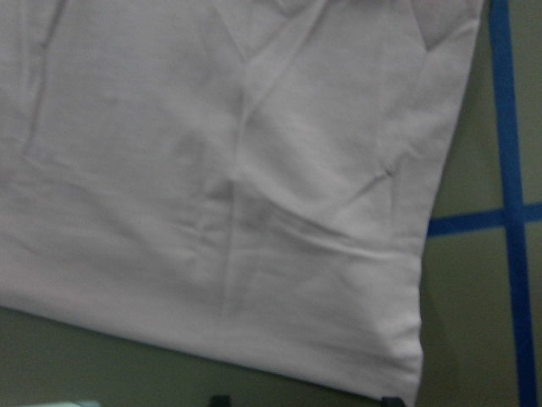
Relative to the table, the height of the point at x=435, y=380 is 0.0 cm.
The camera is 21.1 cm above the table.
